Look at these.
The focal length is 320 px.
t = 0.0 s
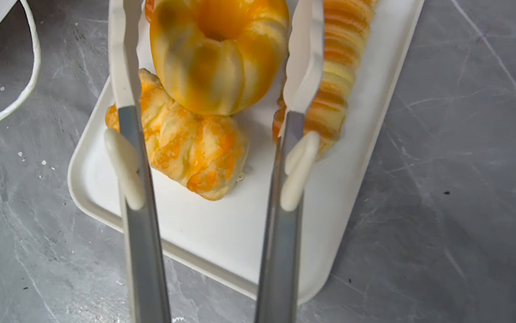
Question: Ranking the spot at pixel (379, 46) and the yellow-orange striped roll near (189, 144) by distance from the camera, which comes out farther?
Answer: the spot at pixel (379, 46)

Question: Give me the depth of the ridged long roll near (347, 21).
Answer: 250 mm

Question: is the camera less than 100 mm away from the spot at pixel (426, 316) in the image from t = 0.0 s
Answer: no

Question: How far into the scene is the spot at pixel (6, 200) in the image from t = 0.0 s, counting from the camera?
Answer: 258 mm

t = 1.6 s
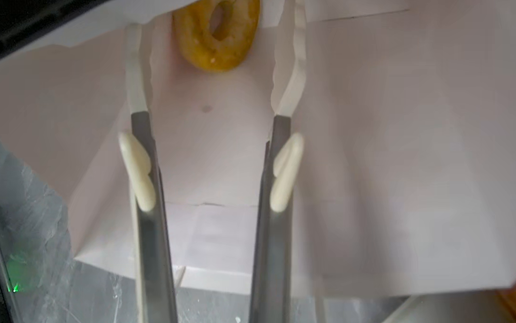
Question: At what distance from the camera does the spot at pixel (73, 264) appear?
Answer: 293 mm

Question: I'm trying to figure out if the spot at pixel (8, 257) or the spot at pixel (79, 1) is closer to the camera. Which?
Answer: the spot at pixel (79, 1)

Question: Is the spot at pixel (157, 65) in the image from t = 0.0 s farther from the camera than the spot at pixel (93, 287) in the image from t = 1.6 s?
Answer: no

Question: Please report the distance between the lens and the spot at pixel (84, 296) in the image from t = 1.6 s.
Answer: 278 mm

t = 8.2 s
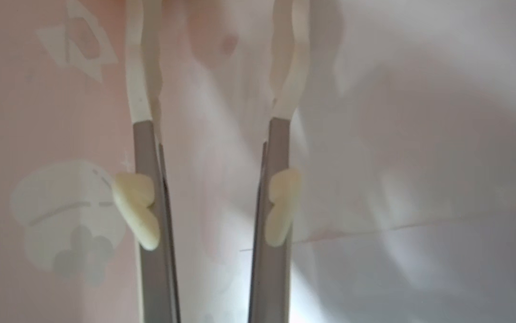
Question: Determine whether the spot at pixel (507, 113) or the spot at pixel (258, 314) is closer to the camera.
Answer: the spot at pixel (258, 314)

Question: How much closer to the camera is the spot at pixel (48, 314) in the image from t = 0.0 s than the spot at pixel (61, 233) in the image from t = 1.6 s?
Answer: 75 mm

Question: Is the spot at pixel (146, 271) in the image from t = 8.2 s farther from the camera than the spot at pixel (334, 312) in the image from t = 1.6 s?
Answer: no

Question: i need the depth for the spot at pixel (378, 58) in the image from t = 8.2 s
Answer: 164 mm

